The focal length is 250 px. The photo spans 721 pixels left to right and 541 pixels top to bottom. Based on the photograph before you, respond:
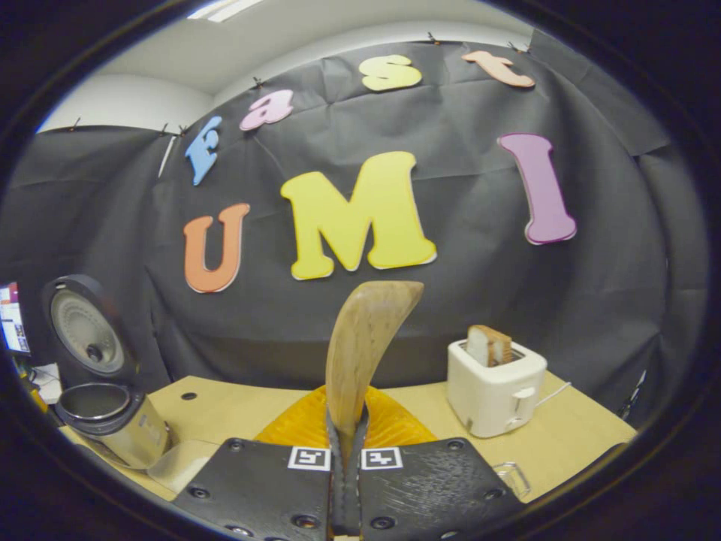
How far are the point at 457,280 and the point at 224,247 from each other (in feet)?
2.236

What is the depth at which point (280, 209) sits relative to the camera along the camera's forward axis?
2.144ft

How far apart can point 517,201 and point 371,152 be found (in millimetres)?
383

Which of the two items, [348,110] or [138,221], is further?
[138,221]

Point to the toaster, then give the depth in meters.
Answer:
[496,385], 0.283 meters

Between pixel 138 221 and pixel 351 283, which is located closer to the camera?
pixel 351 283

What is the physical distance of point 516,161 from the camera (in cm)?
45.6

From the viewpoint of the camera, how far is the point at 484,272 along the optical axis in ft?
1.622

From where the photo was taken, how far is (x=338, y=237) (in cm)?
59.0

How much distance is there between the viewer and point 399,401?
0.503 metres

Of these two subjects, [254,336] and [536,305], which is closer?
[536,305]

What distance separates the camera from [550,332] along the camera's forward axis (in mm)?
476

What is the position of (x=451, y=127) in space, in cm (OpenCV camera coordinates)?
(24.5, -43.2, 51.8)

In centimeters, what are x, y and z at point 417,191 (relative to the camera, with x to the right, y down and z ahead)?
(13.3, -21.0, 53.9)

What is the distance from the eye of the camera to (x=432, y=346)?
53.6 cm

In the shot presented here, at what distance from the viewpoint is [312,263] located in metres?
0.609

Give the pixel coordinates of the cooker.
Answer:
(109, 423)

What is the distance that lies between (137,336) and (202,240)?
23.90 inches

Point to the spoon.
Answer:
(362,353)

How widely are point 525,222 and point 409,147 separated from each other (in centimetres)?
34.1
